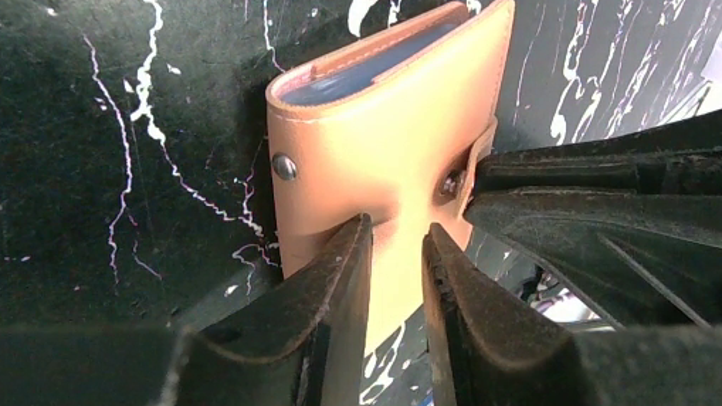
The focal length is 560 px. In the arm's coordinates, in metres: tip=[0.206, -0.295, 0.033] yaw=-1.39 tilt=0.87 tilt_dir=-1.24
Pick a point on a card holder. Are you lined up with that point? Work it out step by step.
Card holder: pixel (383, 125)
Where the gripper would land if lowered vertically: (385, 224)
Gap right in the picture ~ -0.001 m
Gap up in the picture ~ 0.036 m
Picture right, in the arm's axes = (cos(yaw), sin(yaw)) = (cos(-1.39), sin(-1.39)) = (0.180, -0.984)
Picture up, in the arm's axes = (-sin(yaw), cos(yaw)) = (0.984, 0.180)
Move = gap right * picture right + gap up * picture up = -0.001 * (0.180, -0.984) + 0.036 * (0.984, 0.180) = (0.035, 0.007) m
Target = tip + move = (0.206, -0.295) + (0.035, 0.007) = (0.241, -0.288) m
Length of the move = sqrt(0.035**2 + 0.007**2) = 0.036 m
Lined up (within 0.02 m)? 0.036 >= 0.02, so no
